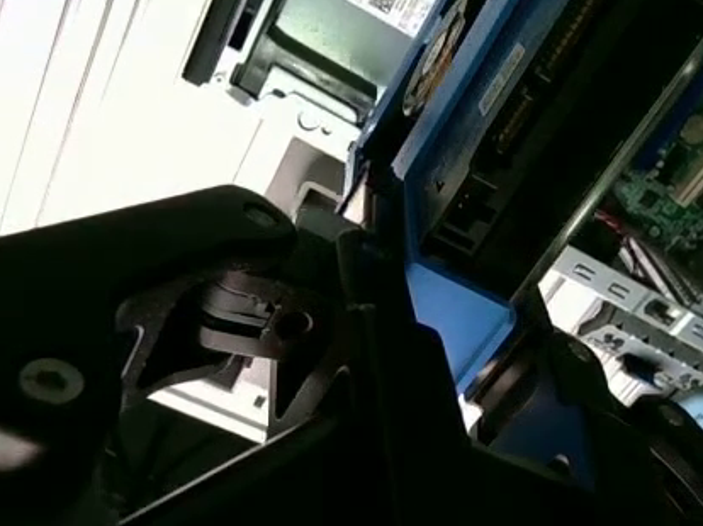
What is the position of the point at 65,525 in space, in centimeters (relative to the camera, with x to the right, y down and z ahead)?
(-2.7, 2.5, 6.5)

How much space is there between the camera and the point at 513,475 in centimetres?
8.2

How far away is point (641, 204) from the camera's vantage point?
0.477 meters

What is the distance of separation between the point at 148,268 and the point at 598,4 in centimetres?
8.7

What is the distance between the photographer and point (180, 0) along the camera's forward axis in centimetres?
44.7

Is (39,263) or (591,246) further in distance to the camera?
(591,246)

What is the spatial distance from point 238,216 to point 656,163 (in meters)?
0.427

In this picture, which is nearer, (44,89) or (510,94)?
(510,94)

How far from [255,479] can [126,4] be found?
17.53 inches

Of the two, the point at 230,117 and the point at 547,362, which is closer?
the point at 547,362

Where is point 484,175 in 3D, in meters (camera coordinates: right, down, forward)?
(0.026, -0.017, 0.128)

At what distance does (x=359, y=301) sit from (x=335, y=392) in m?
0.015

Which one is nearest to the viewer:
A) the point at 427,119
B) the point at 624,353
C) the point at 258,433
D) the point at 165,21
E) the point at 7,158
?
the point at 427,119

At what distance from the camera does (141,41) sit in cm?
46.1

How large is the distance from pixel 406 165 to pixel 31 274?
0.097 m

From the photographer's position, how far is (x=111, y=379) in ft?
0.234

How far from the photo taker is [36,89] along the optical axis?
0.480 m

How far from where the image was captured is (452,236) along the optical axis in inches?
5.19

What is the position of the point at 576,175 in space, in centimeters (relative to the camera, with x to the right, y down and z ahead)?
(4.2, -1.6, 12.4)

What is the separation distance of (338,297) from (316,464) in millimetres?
36

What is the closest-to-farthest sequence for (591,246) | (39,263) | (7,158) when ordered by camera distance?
1. (39,263)
2. (591,246)
3. (7,158)

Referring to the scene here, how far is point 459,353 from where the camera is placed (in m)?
0.132

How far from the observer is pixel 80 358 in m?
0.072
